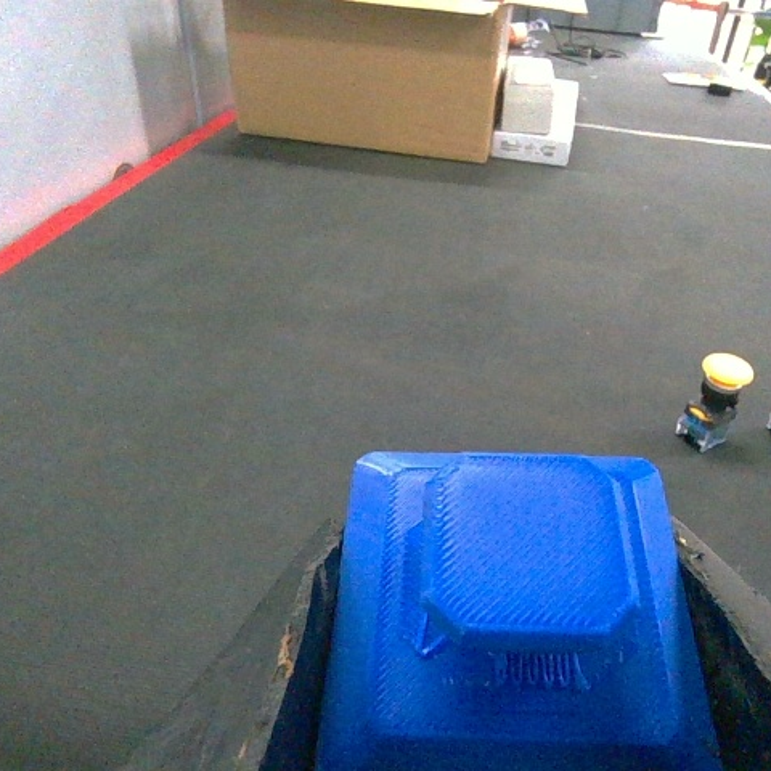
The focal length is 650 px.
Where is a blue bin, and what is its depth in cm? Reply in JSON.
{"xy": [514, 627], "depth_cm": 6.9}
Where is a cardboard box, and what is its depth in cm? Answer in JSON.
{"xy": [532, 148], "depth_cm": 116.6}
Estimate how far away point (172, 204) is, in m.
0.917
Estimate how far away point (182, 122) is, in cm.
116.6
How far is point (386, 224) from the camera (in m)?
0.908
